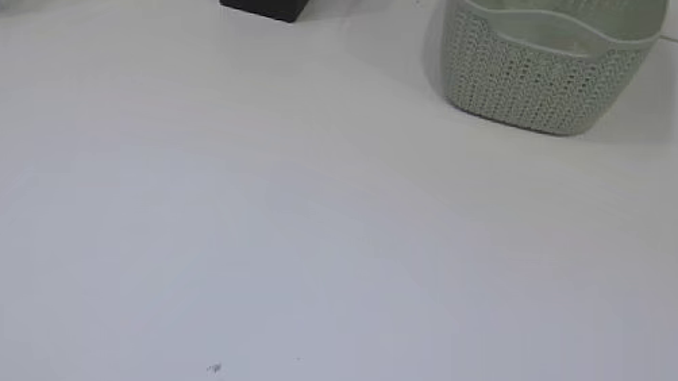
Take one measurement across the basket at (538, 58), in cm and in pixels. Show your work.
True span ≈ 13.9 cm
Opposite edges: (442, 61), (642, 61)
Apparent span = 642 - 442 = 200 px
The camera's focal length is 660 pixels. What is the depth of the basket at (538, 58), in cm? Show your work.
Distance from the camera = focal length × true span / apparent span = 660 × 13.9 / 200 = 45.9 cm
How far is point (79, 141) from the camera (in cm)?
48.3
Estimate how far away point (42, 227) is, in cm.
43.1
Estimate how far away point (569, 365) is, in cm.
39.0
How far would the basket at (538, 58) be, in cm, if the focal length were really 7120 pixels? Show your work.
Distance from the camera = focal length × true span / apparent span = 7120 × 13.9 / 200 = 494.8 cm
